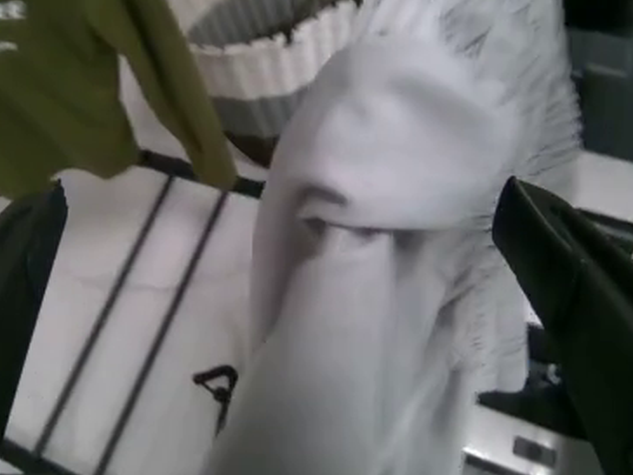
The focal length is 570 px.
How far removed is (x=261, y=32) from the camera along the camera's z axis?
129.0cm

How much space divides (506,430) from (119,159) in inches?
26.10

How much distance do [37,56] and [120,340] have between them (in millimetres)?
746

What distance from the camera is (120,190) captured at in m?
1.34

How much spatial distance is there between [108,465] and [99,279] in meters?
0.41

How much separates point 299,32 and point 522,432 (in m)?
0.70

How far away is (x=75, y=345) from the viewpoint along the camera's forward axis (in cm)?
121.2

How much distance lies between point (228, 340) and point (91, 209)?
1.578 feet

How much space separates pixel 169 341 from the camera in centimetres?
120.9

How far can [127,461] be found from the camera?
1121 mm

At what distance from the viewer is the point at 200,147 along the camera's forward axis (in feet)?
2.91

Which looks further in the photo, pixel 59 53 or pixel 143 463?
pixel 143 463

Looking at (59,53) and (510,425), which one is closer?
(510,425)

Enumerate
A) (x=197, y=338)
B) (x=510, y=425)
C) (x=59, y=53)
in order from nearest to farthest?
(x=510, y=425), (x=59, y=53), (x=197, y=338)

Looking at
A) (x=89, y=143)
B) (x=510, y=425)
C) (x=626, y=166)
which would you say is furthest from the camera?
(x=89, y=143)

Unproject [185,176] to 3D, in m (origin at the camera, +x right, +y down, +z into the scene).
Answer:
(-0.322, -0.148, 1.353)

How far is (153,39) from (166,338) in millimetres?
743

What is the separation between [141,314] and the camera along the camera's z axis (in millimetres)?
1233

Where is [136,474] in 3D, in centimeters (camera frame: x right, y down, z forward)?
(-36.2, 47.8, 111.2)

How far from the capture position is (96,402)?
1.17 meters

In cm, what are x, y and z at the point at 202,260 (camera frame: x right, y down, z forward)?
(-26.2, 5.3, 127.7)

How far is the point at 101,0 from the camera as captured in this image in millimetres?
555

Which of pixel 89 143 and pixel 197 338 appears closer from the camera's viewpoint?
pixel 89 143
